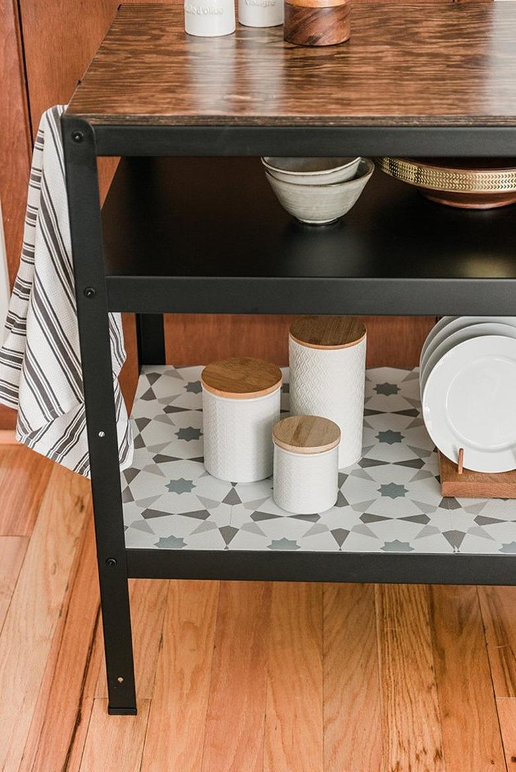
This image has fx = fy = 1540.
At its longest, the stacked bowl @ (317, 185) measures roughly 0.12 m.
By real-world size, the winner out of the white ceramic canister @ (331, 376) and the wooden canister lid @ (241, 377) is the white ceramic canister.
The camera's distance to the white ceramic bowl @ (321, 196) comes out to 1.93 m.
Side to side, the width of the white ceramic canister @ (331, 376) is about 0.11 m.
